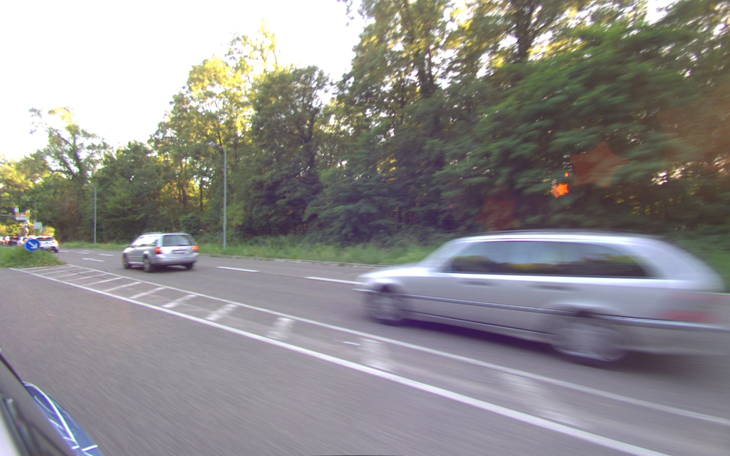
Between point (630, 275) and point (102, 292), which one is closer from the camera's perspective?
point (630, 275)

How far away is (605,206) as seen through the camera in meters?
14.9

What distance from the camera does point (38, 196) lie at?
71953mm

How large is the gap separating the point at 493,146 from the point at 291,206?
16.2 metres

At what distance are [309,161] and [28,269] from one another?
18.4 m

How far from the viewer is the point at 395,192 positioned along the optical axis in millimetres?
23522

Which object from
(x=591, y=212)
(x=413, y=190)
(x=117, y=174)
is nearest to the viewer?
(x=591, y=212)

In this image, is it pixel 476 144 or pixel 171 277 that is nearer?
pixel 171 277

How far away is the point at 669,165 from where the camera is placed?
12.0 m

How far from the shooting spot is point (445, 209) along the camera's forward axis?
21367 mm

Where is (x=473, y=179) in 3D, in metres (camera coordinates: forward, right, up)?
(16.47, 4.97, 2.00)

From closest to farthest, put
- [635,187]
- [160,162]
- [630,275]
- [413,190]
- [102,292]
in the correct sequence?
[630,275], [102,292], [635,187], [413,190], [160,162]

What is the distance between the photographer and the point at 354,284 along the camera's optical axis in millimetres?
10266

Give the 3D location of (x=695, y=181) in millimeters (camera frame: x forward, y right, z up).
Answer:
(13007, 11516, 1501)

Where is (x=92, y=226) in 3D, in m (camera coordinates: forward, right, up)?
(54.78, -38.56, 0.08)

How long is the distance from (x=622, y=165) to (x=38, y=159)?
2831 inches

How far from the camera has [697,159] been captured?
1328 centimetres

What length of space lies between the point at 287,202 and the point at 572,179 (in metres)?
18.9

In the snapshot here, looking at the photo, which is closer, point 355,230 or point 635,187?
point 635,187

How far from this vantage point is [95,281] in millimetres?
11792

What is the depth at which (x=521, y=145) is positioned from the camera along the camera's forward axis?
15.1 m

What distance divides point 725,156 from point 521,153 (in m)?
9.17

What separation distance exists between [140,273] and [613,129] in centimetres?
1809
